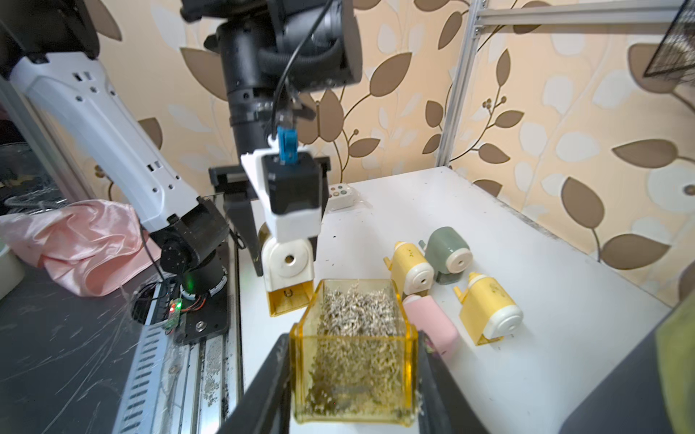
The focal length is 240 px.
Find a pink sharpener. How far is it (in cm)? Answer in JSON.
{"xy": [425, 314], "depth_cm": 31.4}
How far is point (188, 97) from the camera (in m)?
0.547
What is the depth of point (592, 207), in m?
0.517
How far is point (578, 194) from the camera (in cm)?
53.2
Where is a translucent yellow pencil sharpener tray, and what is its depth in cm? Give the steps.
Pixel: (358, 395)
Endpoints: (290, 351), (416, 353)
Span in pixels = √((416 - 290)² + (353 - 351)²) = 126 px
Real span ≈ 4.5 cm
Distance = focal length · real span / span in pixels = 240 · 4.5 / 126 = 8.6 cm
